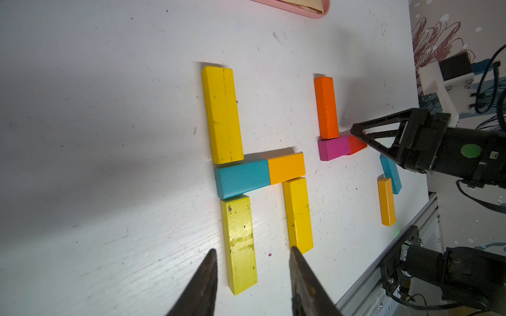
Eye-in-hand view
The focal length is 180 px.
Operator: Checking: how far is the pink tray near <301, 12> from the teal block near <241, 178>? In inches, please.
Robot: Somewhere around 9.5 inches.
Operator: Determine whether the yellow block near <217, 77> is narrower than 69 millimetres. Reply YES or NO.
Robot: YES
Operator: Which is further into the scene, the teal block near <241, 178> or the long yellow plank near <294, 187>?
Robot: The long yellow plank is further away.
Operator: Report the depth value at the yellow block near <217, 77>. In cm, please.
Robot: It's about 17.6 centimetres away.
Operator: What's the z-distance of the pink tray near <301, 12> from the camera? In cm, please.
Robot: 25.6 centimetres.
